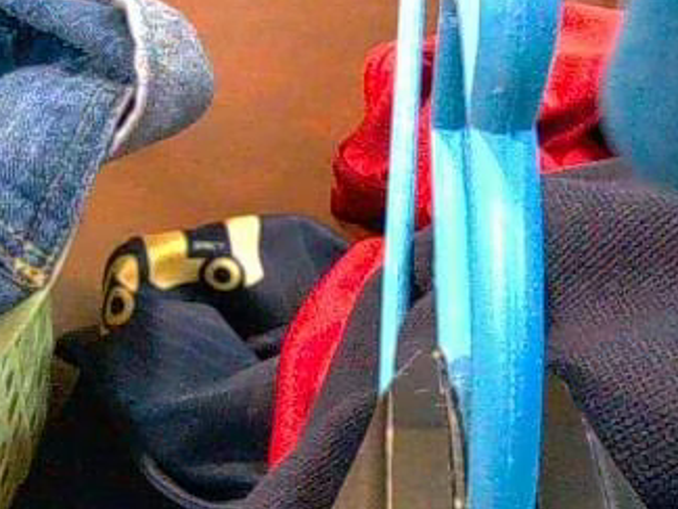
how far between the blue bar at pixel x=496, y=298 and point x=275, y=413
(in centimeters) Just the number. 14.7
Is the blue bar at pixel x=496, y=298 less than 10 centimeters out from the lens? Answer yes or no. Yes
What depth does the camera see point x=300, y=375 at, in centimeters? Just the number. 19.8
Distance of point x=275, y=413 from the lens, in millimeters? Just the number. 203
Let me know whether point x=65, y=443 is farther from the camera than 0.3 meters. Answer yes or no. No
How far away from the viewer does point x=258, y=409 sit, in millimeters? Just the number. 212
